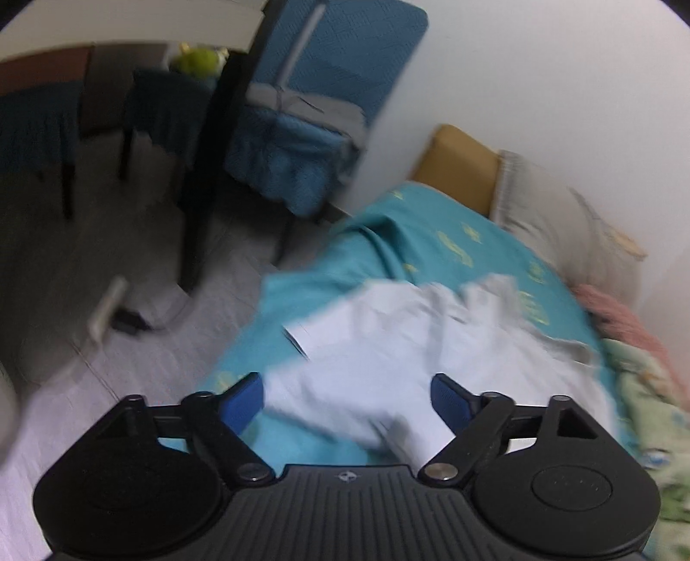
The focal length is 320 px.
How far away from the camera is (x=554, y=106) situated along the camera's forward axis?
78.9 centimetres

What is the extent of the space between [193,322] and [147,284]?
0.578 feet

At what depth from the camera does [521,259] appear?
73.6cm

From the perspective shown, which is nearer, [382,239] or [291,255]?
[382,239]

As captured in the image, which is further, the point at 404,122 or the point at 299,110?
the point at 404,122

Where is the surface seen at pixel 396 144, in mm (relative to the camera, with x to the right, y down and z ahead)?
(173, -568, 1063)

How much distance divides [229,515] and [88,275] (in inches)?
35.38

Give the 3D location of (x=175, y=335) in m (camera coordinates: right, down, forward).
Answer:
(-0.405, 0.080, 0.676)

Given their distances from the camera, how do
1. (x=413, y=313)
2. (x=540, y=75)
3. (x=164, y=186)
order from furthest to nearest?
1. (x=164, y=186)
2. (x=540, y=75)
3. (x=413, y=313)

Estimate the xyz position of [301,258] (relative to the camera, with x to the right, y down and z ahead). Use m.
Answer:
(-0.158, -0.146, 1.077)

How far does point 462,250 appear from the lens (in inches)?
24.33

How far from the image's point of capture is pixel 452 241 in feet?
2.033

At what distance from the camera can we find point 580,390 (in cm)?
37.9

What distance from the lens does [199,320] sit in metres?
0.734

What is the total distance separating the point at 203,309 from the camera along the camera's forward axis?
0.763m

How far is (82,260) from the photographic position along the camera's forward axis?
655 mm

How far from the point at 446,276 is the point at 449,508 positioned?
46.2 cm

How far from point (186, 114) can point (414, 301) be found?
85.9cm

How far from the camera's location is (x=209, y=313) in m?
0.765

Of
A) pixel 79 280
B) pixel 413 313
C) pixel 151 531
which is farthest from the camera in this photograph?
pixel 79 280

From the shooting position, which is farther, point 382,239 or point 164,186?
point 164,186

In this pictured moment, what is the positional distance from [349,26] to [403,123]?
426 mm

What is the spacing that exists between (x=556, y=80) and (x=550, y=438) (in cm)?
123.4
